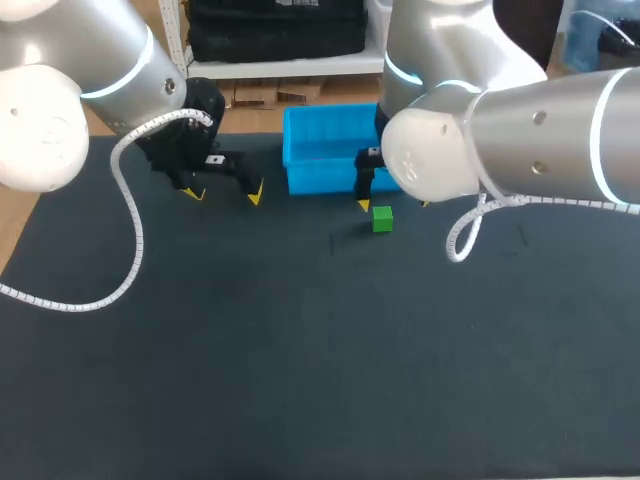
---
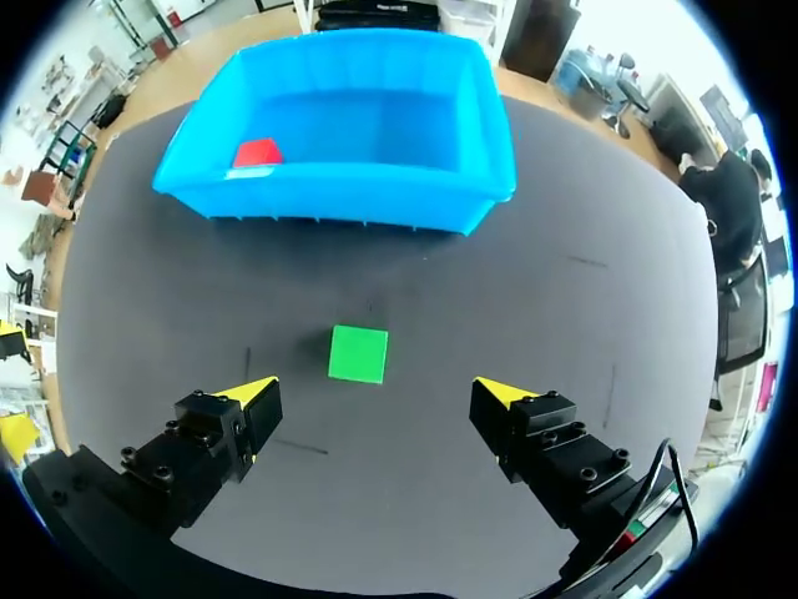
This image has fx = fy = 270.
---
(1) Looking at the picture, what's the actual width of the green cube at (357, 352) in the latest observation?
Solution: 3.1 centimeters or so.
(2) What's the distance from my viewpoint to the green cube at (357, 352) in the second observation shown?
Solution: The green cube at (357, 352) in the second observation shown sits about 14.0 centimeters away.
